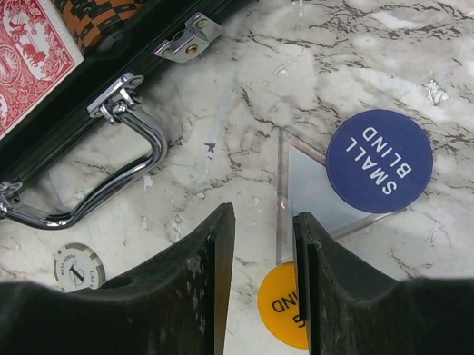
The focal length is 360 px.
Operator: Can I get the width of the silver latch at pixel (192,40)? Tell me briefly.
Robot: Just about 14 mm.
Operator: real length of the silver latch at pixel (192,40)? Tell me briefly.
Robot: Best guess, 27 mm.
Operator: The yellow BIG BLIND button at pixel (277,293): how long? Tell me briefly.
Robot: Somewhere around 43 mm.
